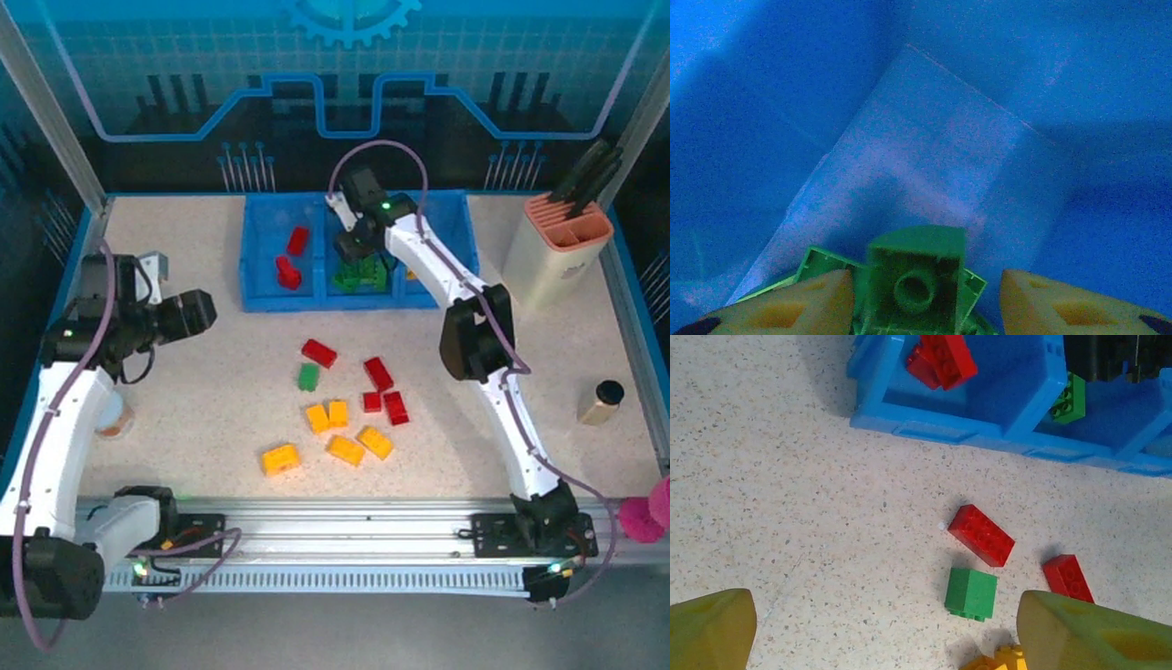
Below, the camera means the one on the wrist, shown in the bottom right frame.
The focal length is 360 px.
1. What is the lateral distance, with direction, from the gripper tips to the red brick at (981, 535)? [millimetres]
93 mm right
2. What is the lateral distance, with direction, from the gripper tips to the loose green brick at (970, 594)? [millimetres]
77 mm right
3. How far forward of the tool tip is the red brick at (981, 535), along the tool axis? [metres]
0.217 m
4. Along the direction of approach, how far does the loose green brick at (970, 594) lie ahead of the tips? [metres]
0.170 m
